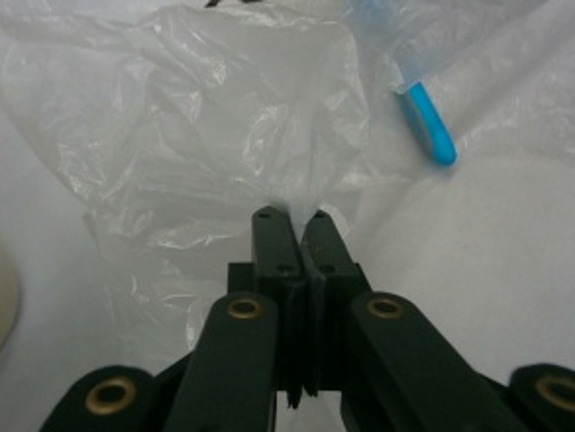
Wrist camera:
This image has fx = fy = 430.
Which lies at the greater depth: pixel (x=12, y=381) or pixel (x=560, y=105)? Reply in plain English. Comparing pixel (x=12, y=381) with pixel (x=560, y=105), the object at greater depth is pixel (x=560, y=105).
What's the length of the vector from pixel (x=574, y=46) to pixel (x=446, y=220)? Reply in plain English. Measured in 3D, the distance from pixel (x=574, y=46) to pixel (x=446, y=220) is 11.5 cm.
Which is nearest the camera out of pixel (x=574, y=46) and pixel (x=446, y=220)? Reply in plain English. Looking at pixel (x=574, y=46) and pixel (x=446, y=220), what sits nearer the lens is pixel (x=446, y=220).
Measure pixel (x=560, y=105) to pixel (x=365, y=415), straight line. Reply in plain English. A straight line from pixel (x=560, y=105) to pixel (x=365, y=415) would be 17.4 cm long.
